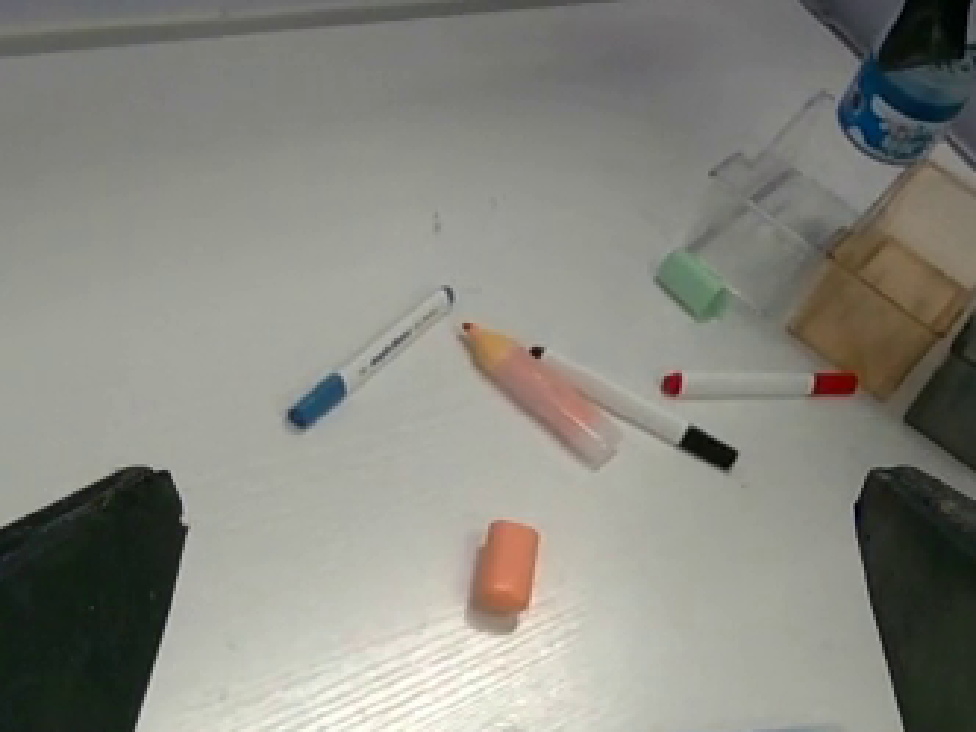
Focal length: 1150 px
**Question:** How far does the TCP still need to travel forward to reach the level of the orange cap at (504,574)? Tell me briefly.
**Answer:** Something like 16.1 centimetres.

**Question:** Would the gripper have to move left or right to meet the orange cap at (504,574)? Tell me briefly.
**Answer:** Left, I think.

